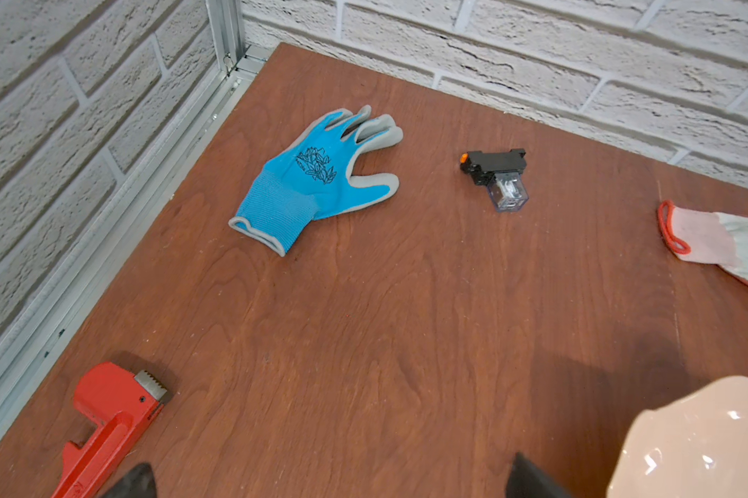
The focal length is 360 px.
[request] Is the offset between the blue glove and the gripper's pointing line at most 2 centimeters?
[A] No [B] Yes
[reply] A
[request] in the photo, does the blue glove have to go down or up to get to the scalloped pale bowl at (729,491)?
[A] up [B] down
[reply] B
[request] Does the scalloped pale bowl at (729,491) need moving right or left to be centred horizontally in the frame?
[A] left [B] right
[reply] A
[request] would the gripper's fingertips end up short of the scalloped pale bowl at (729,491) after going 5.1 centimeters forward?
[A] Yes [B] No
[reply] A
